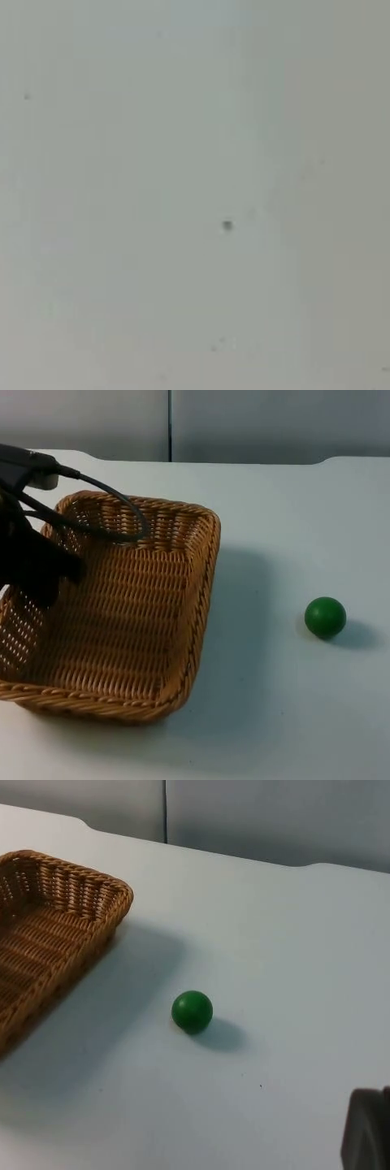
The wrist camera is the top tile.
How far is it from point (140, 321) over to point (147, 293)? Answer in centimetres. Just the number.

0.4

How far is it from point (348, 350) over to point (348, 17)? Answer in centimetres. Just the number.

4.0

How far is it from point (25, 183) over to point (76, 281)? Answer in centimetres. Just the number.

1.3

Estimate the camera's range to point (76, 281). Answer in centimetres. Just the number.

15.3

Tell me the distance between the camera and point (140, 321). Answer in centimetres. Just the number.

15.3

